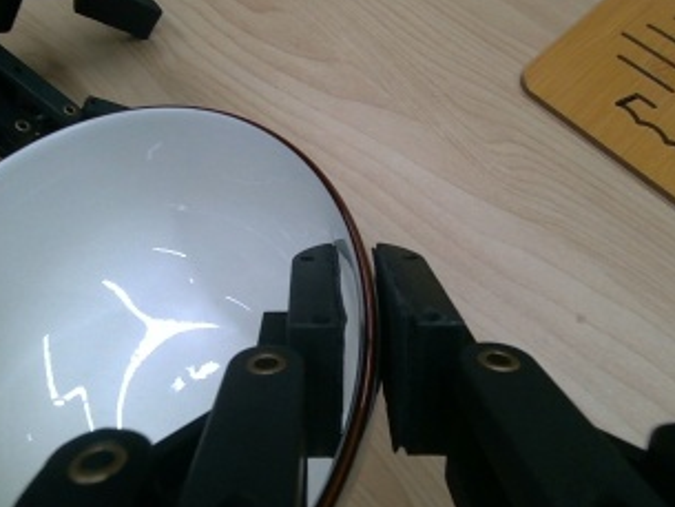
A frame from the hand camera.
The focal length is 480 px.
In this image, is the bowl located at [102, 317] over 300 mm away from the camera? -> no
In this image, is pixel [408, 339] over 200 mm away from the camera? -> no
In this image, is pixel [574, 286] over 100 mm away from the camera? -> yes
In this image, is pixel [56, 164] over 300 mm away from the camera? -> no
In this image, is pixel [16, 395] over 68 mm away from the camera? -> yes
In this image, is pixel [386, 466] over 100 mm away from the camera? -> yes
